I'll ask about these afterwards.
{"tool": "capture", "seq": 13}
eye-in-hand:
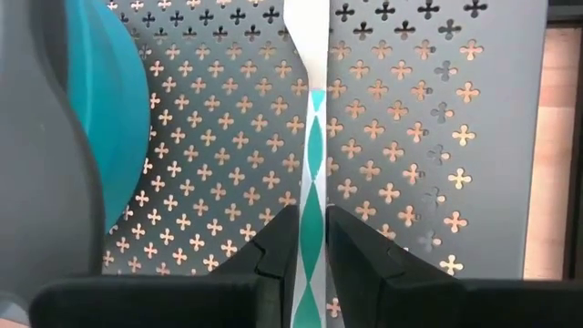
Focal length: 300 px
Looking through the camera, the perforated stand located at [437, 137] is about 116 millimetres away.
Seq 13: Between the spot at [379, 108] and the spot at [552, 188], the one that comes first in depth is the spot at [379, 108].
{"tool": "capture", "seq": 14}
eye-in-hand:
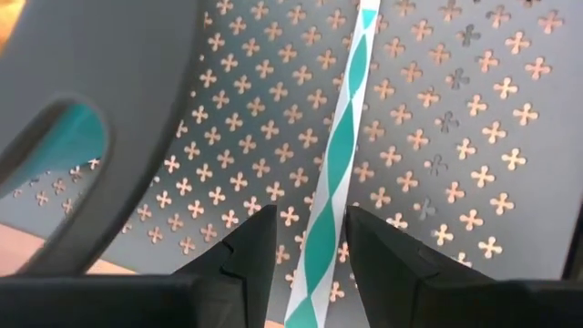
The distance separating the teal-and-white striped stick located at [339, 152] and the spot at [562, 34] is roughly 88 millimetres.
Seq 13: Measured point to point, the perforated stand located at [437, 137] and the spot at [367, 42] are 49 millimetres apart.
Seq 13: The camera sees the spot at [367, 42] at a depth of 125 millimetres.
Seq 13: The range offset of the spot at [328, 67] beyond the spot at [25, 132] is 70 millimetres.
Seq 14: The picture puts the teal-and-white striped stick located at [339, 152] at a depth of 119 millimetres.
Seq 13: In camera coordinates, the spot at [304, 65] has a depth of 133 millimetres.
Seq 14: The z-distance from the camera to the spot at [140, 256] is 135 millimetres.
